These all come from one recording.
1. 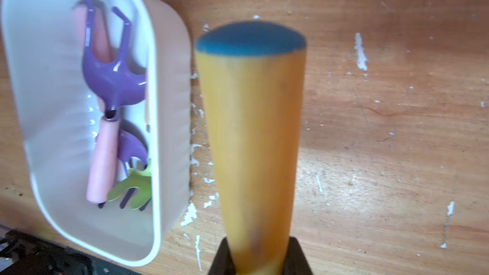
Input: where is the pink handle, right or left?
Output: left
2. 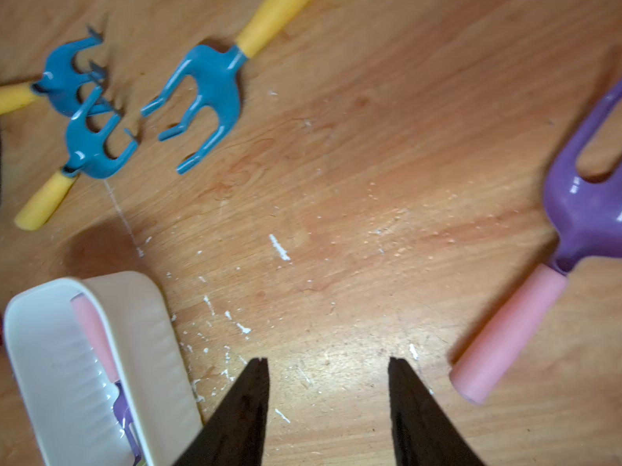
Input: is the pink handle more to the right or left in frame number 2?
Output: right
